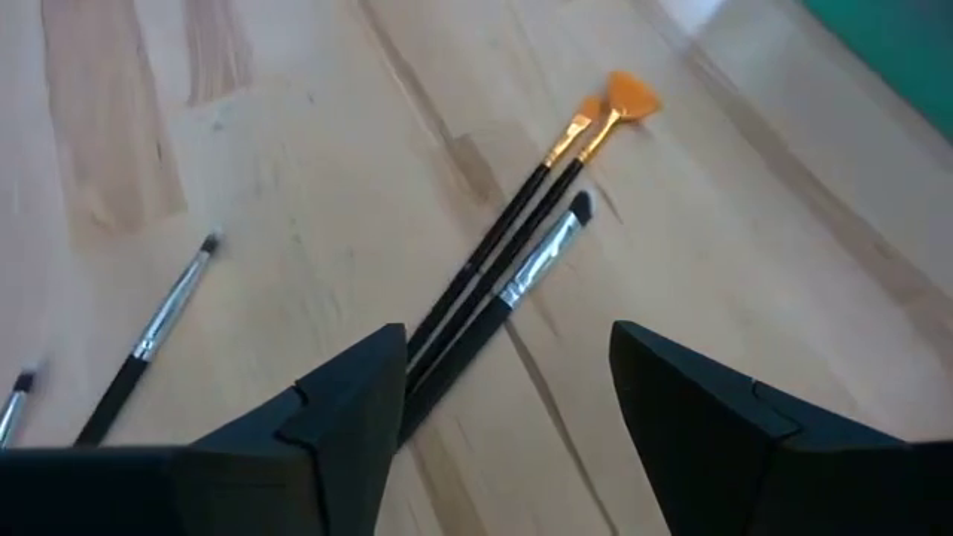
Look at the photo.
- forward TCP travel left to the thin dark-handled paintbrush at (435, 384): 0.033 m
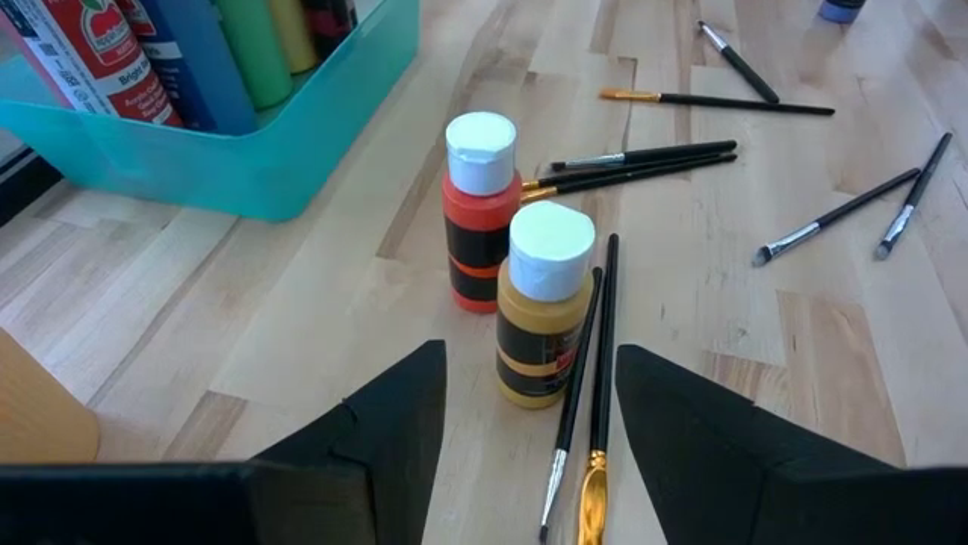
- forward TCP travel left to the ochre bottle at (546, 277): 0.052 m
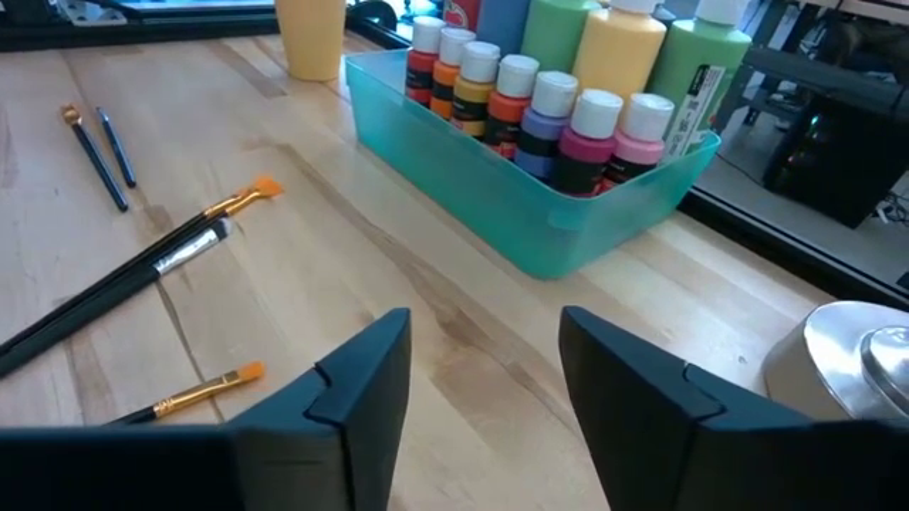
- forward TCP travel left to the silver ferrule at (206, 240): 0.167 m
